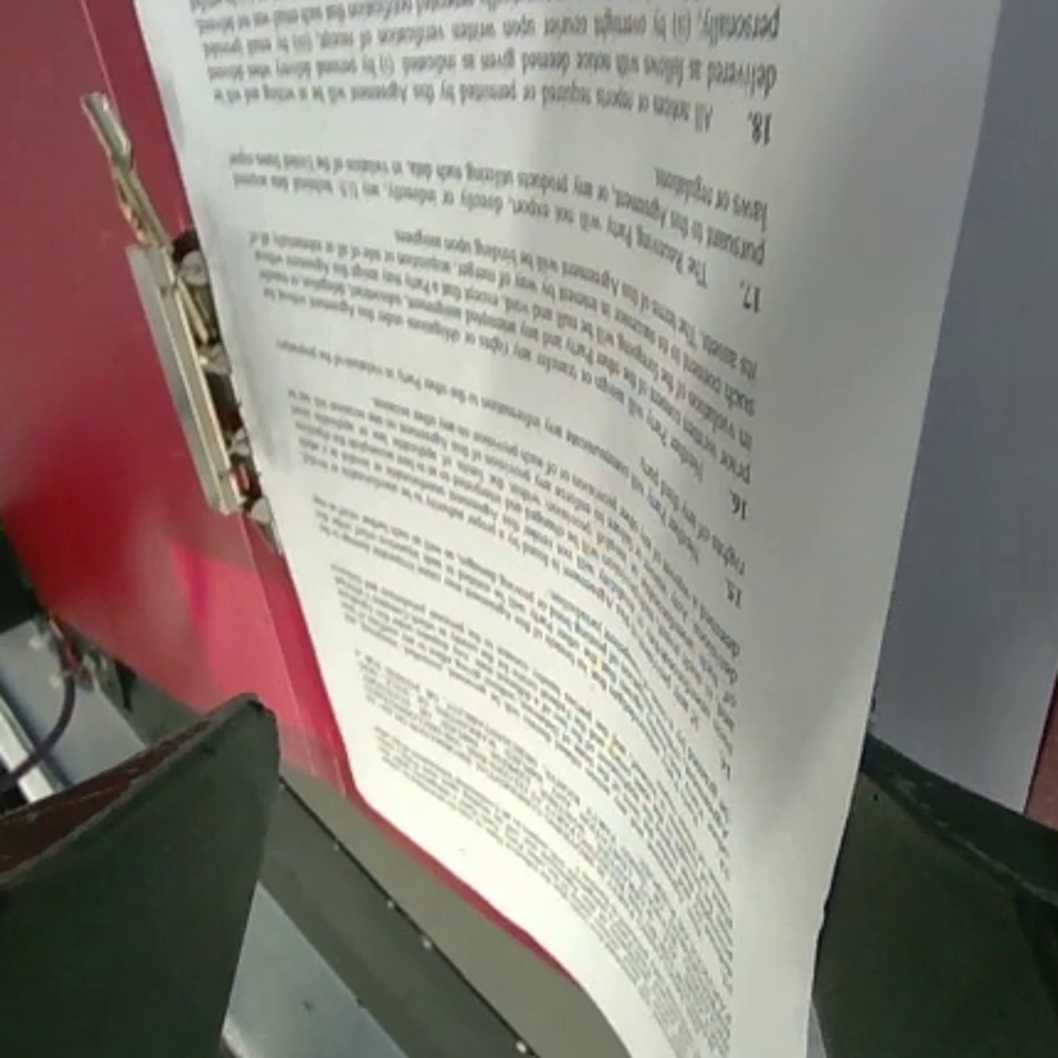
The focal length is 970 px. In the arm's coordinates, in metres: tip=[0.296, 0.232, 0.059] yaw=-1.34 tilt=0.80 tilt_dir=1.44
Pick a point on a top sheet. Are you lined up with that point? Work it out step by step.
Top sheet: pixel (595, 427)
Spot straight below the gripper: (668, 611)
Offset right in the image ≈ -0.023 m
Offset up in the image ≈ 0.026 m
Image right, in the arm's axes = (cos(yaw), sin(yaw)) = (cos(-1.34), sin(-1.34)) = (0.229, -0.973)
Image up, in the arm's axes = (-sin(yaw), cos(yaw)) = (0.973, 0.229)
Move = offset right × image right + offset up × image up = -0.023 × (0.229, -0.973) + 0.026 × (0.973, 0.229) = (0.020, 0.028) m
New position = tip + move = (0.296, 0.232) + (0.020, 0.028) = (0.316, 0.260) m
Length of the move = √(0.020² + 0.028²) = 0.034 m
Lined up (within 0.02 m)? 0.034 ≥ 0.02, so no
